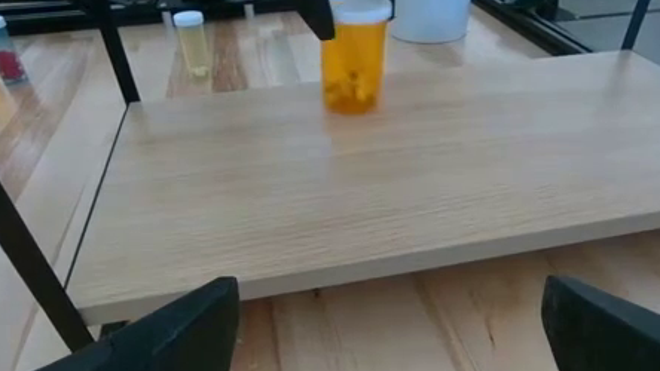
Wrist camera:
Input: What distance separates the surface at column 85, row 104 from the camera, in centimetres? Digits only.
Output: 47.5
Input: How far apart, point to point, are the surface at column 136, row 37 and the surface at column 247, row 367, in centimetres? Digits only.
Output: 52.7
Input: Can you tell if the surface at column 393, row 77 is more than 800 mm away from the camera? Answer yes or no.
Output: no
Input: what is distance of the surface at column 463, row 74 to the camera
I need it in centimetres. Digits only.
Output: 40.3
